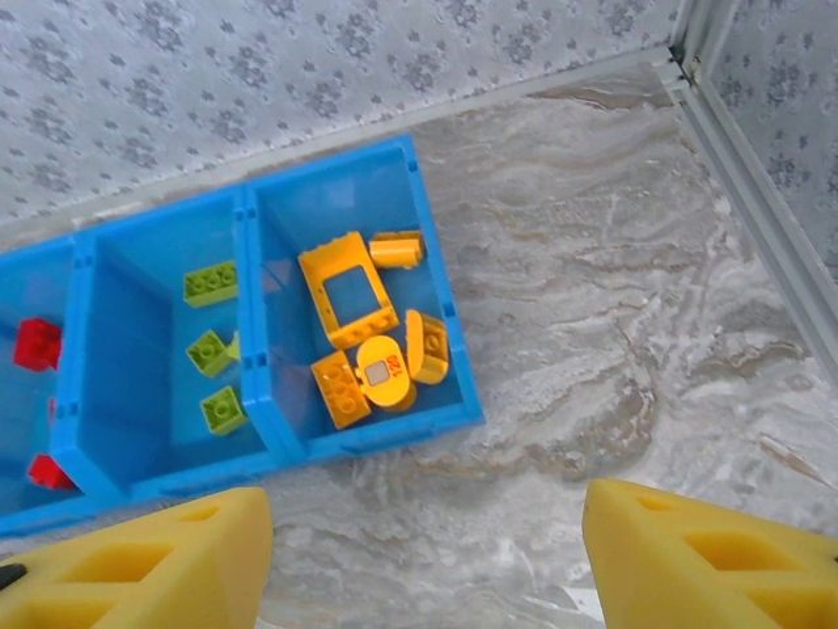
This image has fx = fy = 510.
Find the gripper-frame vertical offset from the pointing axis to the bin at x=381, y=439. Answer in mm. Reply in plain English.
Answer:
It's 185 millimetres down in the gripper's frame.
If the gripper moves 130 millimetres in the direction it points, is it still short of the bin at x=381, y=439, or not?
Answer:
yes
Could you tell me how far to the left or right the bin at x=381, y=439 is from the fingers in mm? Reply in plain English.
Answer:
31 millimetres to the left, approximately.
